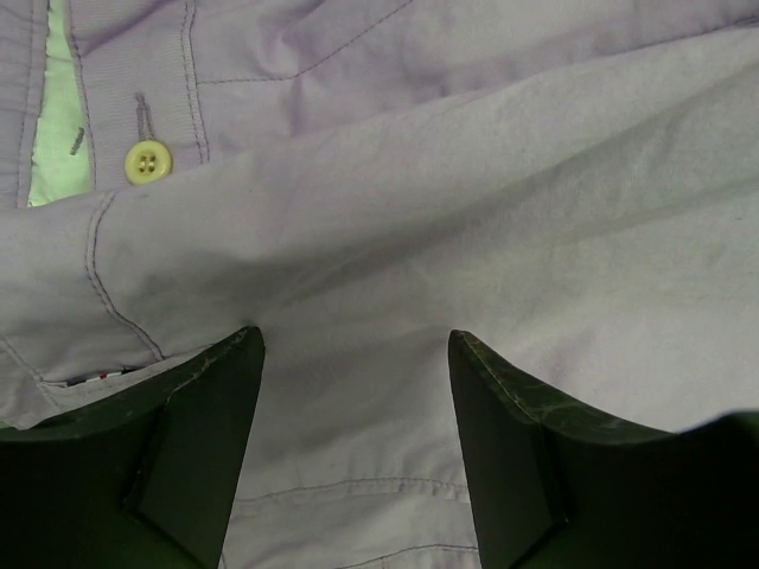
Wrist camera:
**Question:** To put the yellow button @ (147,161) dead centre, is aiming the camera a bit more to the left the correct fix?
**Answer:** Yes.

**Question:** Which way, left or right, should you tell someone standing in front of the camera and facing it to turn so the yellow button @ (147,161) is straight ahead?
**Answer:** Right.

